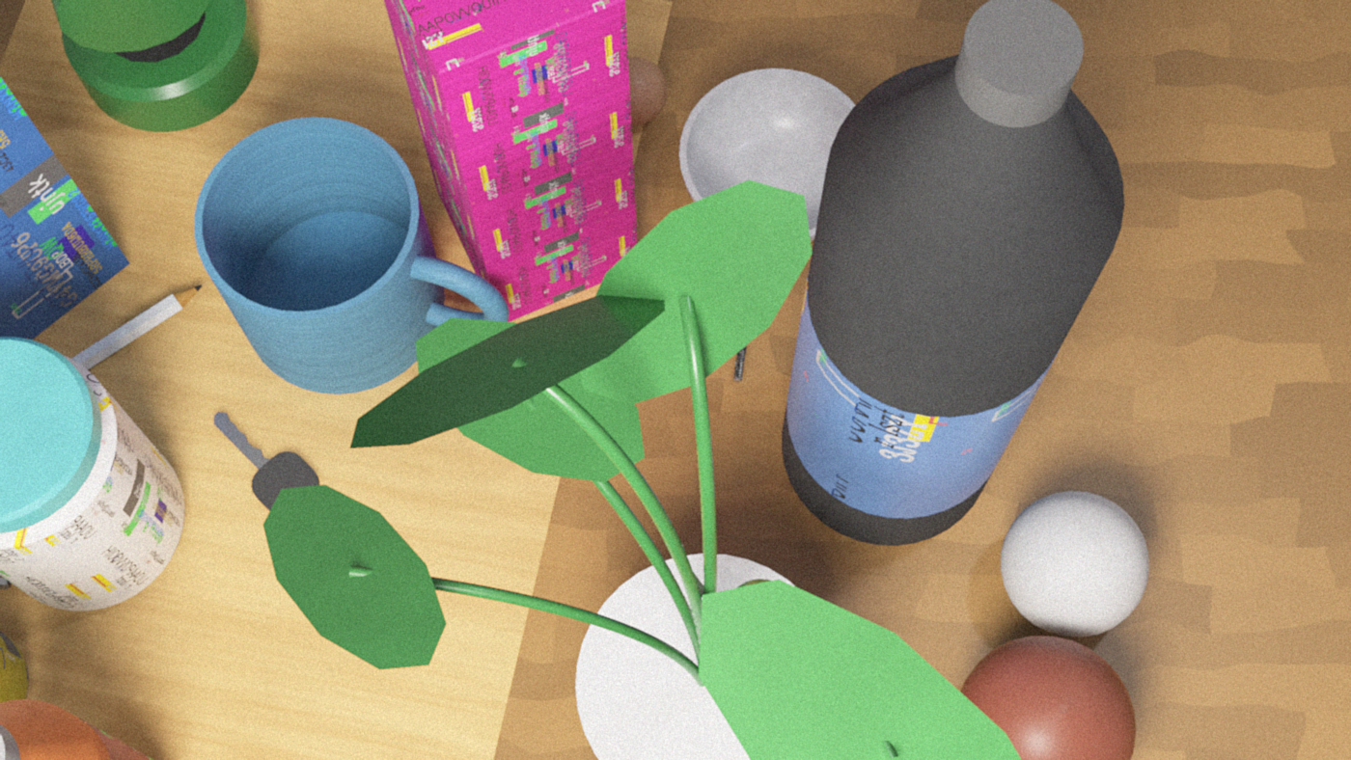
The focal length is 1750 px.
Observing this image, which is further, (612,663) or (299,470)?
(299,470)

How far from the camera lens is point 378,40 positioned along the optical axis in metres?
0.80

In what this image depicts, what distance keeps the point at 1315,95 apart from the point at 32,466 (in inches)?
22.36

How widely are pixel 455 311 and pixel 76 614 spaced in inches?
7.70

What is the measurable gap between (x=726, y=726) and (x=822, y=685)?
0.29 meters

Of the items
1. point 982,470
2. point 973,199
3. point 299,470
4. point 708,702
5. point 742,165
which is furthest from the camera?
point 742,165

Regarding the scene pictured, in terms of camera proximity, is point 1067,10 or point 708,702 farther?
point 1067,10

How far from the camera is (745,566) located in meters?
0.63

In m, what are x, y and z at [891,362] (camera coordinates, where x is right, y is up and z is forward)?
(0.067, 0.006, 0.540)

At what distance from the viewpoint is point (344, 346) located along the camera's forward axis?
693 mm

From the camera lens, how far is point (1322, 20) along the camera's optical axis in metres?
0.81

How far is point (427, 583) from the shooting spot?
1.679 feet

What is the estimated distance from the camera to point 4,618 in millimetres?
704

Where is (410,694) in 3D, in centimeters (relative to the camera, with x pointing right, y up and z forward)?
(-10.5, -12.5, 69.3)

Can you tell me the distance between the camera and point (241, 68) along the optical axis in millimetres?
775

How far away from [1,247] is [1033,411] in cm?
42.3

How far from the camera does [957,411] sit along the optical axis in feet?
1.86
